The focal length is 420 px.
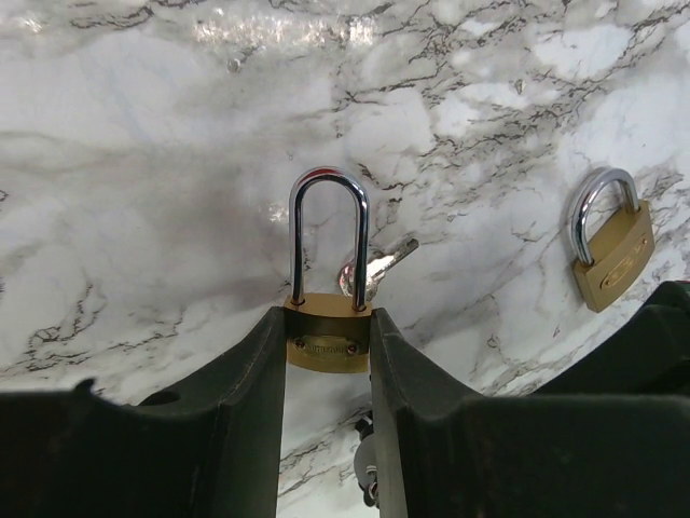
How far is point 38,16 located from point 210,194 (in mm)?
64

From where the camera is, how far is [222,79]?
136 mm

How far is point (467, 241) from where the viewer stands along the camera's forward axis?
0.222 metres

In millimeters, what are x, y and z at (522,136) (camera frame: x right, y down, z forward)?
(89, -65, 214)

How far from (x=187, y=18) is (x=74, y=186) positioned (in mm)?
61

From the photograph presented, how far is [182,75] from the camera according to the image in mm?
130

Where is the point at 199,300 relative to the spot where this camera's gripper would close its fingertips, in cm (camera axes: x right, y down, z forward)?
(-5.0, -0.5, 1.1)

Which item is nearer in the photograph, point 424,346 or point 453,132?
point 453,132

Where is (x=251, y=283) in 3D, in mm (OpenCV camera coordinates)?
(-38, 8, 168)

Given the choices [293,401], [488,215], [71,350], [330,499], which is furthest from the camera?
[330,499]

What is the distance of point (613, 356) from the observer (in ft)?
0.433

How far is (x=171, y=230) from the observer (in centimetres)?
14.5

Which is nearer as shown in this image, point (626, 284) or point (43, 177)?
point (43, 177)

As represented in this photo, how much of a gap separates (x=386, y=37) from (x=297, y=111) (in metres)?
0.045

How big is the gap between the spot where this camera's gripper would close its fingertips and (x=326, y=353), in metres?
0.013

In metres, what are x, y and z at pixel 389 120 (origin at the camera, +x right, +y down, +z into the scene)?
(0.017, -0.059, 0.172)

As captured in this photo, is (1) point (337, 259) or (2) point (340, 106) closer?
(2) point (340, 106)

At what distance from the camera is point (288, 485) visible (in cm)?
22.2

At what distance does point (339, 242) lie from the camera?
0.182 meters

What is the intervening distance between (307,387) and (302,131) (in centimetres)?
11.9

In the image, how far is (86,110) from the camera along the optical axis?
121mm

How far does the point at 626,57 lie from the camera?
9.15 inches

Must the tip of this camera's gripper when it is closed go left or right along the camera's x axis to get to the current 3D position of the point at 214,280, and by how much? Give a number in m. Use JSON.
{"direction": "left", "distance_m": 0.044}

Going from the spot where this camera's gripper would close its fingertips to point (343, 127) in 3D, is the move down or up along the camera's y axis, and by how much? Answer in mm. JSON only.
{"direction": "up", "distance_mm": 71}

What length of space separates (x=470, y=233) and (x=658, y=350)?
11.2 cm

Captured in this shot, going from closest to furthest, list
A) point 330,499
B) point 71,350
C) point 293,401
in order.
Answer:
point 71,350 < point 293,401 < point 330,499

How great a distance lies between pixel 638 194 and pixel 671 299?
0.200m
